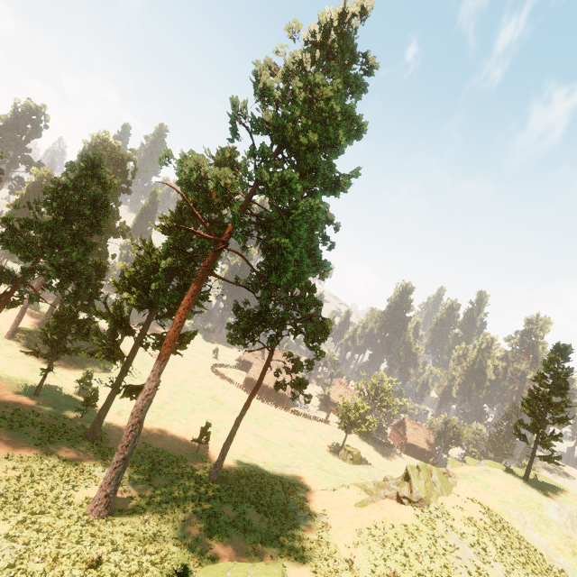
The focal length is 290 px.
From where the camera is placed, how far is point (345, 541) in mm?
23562

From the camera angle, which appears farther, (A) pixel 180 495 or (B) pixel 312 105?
(A) pixel 180 495

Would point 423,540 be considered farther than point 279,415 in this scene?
No

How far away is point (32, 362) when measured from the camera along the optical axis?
39938 millimetres

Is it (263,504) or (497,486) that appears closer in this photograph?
(263,504)

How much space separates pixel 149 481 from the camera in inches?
982

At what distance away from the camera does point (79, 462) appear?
958 inches

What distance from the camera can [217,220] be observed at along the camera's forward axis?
31.2 meters

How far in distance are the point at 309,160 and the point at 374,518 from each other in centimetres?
3052

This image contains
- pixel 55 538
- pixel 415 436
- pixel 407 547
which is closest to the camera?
pixel 55 538

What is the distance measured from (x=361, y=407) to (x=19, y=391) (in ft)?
156

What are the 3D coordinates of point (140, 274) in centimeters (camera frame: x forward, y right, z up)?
(2800, -1439, 136)

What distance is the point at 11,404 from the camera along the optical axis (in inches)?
1114

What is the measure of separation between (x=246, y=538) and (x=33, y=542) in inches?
518

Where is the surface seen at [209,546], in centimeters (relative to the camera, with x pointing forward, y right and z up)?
(1964, -537, -1758)

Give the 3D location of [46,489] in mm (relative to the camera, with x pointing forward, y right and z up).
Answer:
(19859, -16663, -13871)

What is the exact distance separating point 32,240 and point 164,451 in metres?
24.4

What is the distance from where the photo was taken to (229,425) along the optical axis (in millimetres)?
46656

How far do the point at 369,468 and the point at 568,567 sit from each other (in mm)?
25457

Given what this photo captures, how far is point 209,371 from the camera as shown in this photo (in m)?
67.6

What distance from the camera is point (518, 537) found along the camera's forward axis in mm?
25156

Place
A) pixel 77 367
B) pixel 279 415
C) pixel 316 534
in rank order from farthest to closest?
pixel 279 415
pixel 77 367
pixel 316 534

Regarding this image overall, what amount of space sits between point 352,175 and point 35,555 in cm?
2776
